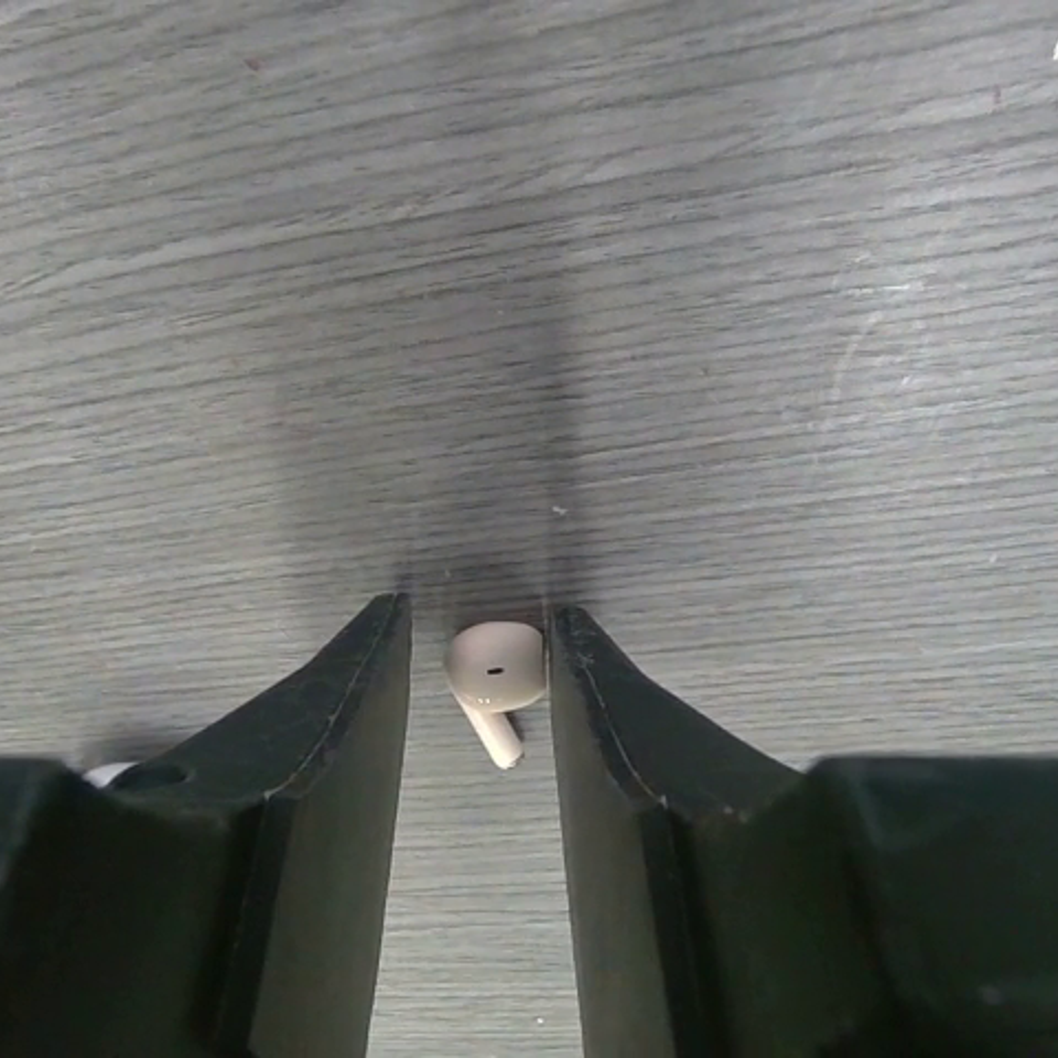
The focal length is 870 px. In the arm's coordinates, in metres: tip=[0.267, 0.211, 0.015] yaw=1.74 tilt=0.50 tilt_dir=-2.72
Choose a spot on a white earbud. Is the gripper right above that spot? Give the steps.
White earbud: pixel (499, 668)
Going straight down, the gripper lands at: (476, 632)
Error right in the picture ≈ 0.004 m
Error up in the picture ≈ -0.005 m
Picture right, in the arm's axes = (cos(yaw), sin(yaw)) = (cos(1.74), sin(1.74)) = (-0.168, 0.986)
Picture up, in the arm's axes = (-sin(yaw), cos(yaw)) = (-0.986, -0.168)
Move = error right · picture right + error up · picture up = 0.004 · (-0.168, 0.986) + (-0.005) · (-0.986, -0.168) = (0.004, 0.005) m
Target = tip + move = (0.267, 0.211) + (0.004, 0.005) = (0.271, 0.216) m
Distance to move = √(0.004² + 0.005²) = 0.006 m
Lined up (within 0.02 m)? 0.006 < 0.02, so yes
